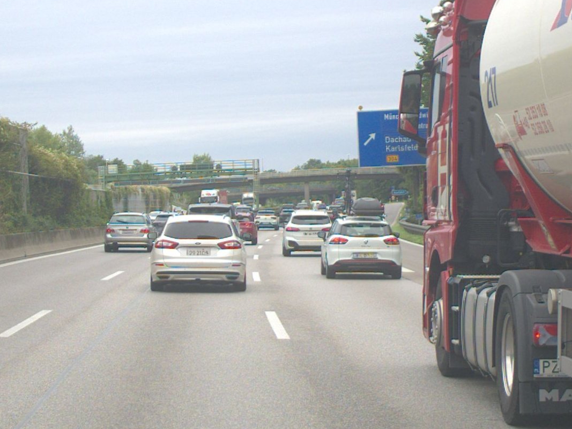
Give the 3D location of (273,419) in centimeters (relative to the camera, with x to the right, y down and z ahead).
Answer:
(-9, 149, 1342)

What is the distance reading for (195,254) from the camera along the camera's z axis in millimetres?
33124

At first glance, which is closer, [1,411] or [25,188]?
[1,411]

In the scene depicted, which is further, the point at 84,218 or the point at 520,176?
the point at 84,218

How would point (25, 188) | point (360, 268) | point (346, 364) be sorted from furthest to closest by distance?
point (25, 188)
point (360, 268)
point (346, 364)

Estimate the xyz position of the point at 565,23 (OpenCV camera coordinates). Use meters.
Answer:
(1.72, -1.17, 11.41)

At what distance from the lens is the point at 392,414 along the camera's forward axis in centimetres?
1393

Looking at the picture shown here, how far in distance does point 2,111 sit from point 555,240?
43882 millimetres

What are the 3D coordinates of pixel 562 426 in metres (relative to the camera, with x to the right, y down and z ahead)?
(1.74, 1.32, 11.64)

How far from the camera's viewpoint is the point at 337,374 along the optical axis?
1702 centimetres

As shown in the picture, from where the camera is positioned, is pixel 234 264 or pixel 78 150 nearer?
pixel 234 264

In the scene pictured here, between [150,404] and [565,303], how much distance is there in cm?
389

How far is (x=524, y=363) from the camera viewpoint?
42.9ft

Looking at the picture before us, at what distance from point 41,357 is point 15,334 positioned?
3.59 m

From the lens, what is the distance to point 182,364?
18.0 meters

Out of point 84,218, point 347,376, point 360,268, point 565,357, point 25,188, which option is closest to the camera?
point 565,357

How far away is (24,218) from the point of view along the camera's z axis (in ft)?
197

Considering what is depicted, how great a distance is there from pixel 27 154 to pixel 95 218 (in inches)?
709

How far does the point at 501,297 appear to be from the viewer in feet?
47.2

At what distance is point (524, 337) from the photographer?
1294cm

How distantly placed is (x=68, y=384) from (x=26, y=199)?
45769 millimetres

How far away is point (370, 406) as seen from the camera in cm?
1429

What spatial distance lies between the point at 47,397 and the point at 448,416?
3306mm
